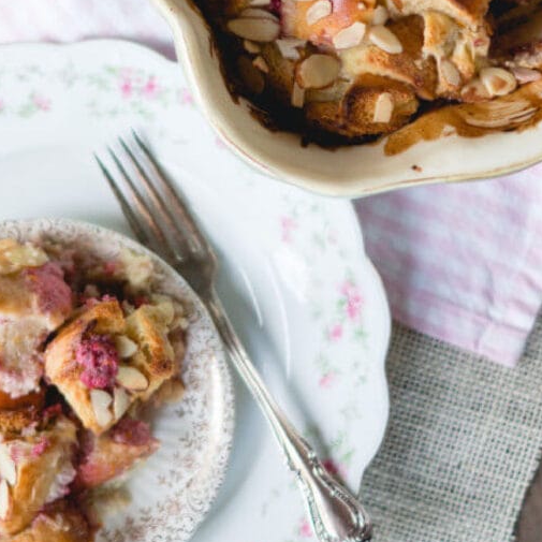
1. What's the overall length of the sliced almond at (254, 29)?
16 millimetres
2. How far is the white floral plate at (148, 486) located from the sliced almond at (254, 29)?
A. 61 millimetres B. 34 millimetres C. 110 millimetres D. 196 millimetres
D. 196 millimetres
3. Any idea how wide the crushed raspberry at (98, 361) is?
14 millimetres
